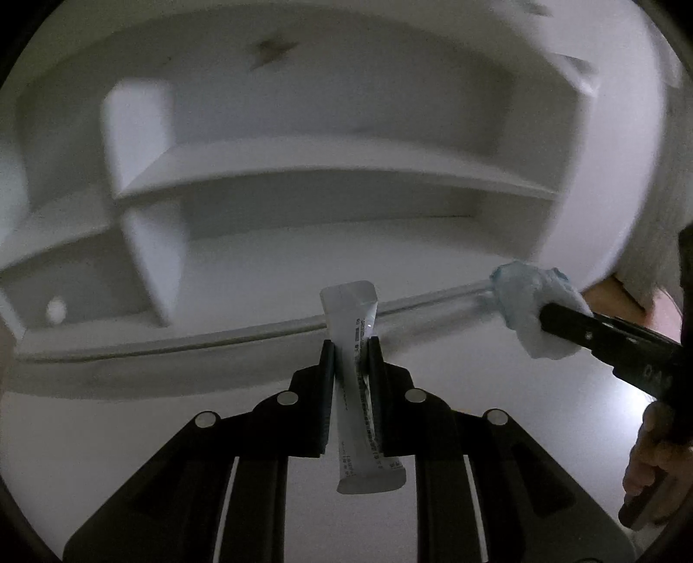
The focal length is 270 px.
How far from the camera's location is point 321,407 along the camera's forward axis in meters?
0.076

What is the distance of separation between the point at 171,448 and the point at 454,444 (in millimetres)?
76

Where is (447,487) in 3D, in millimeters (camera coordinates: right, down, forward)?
(22, 44, 42)

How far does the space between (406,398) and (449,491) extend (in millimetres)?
38

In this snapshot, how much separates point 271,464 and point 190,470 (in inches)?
0.90

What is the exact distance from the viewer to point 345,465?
8.6 cm

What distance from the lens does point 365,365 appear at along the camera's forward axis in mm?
111

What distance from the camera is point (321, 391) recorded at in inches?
3.27

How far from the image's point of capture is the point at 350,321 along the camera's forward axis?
117mm

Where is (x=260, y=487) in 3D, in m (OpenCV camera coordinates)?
(-0.019, 0.044, 0.044)

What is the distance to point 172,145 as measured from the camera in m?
0.223

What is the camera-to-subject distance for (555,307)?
9.8 centimetres

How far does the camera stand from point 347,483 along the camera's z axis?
81mm

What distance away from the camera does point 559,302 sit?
98mm

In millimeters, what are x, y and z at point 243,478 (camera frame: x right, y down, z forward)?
(-23, 43, 45)

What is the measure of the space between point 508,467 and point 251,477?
6.2 centimetres
